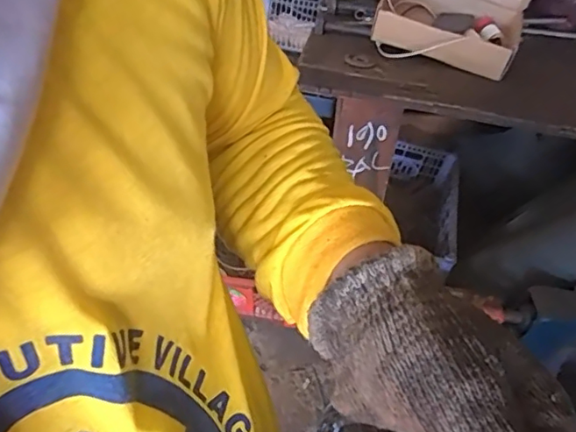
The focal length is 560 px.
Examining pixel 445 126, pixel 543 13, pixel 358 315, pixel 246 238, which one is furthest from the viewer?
pixel 445 126

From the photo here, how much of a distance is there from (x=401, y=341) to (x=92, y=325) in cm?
11.4

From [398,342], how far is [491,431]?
0.146ft

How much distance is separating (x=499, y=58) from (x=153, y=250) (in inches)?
38.37

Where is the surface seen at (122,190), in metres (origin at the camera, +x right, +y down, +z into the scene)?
(-0.059, -0.009, 0.201)

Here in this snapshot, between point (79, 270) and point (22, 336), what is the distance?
3.0cm

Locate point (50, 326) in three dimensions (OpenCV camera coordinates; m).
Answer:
(-0.083, 0.038, 0.200)

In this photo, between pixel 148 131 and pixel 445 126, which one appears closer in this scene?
pixel 148 131

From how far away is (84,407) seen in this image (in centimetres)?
22.2

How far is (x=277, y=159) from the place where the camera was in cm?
33.9

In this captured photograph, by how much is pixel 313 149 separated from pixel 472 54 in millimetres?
844

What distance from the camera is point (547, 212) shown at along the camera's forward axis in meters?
1.562

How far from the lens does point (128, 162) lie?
0.202m

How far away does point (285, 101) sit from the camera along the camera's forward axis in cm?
36.5

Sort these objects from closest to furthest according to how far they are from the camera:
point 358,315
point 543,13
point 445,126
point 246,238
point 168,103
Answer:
point 168,103, point 358,315, point 246,238, point 543,13, point 445,126

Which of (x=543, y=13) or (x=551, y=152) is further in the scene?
(x=551, y=152)

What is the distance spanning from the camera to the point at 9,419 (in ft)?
0.673

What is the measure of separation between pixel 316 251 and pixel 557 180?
146.2 cm

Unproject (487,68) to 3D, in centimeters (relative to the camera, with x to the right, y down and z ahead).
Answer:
(38.2, -28.3, 106.5)

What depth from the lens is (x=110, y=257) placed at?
20.5cm

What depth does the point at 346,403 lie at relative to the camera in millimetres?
255

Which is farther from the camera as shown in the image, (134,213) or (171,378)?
(171,378)

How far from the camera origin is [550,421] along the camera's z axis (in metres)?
0.203
